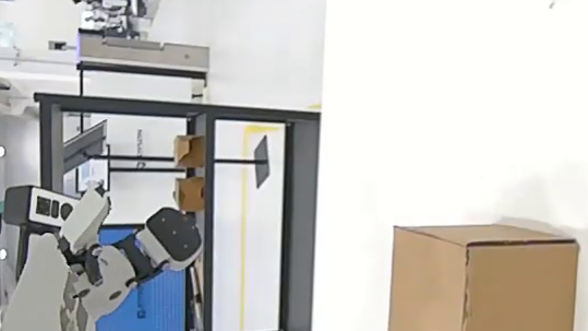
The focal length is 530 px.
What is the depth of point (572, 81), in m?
0.320
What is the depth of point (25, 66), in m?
5.243
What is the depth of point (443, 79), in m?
0.449
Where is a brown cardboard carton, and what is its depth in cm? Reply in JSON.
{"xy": [481, 309], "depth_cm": 29.7}
